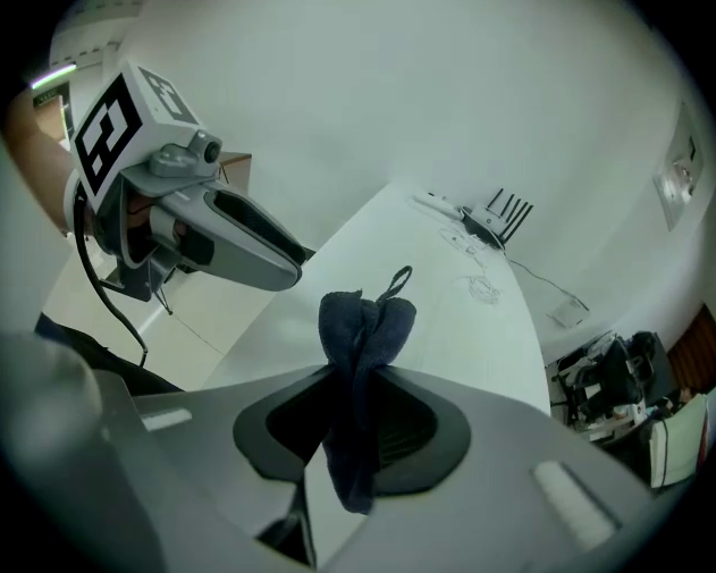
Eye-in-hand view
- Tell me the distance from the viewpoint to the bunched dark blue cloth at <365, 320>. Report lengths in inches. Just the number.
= 4.6
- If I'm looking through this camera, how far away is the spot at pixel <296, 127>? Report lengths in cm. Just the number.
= 67.5
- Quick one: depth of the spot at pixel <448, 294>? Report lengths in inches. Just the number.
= 13.7
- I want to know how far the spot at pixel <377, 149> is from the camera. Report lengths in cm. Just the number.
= 67.8
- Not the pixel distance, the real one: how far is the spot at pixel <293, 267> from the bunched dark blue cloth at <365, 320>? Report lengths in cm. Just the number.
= 6.2
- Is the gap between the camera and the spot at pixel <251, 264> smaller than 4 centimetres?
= No
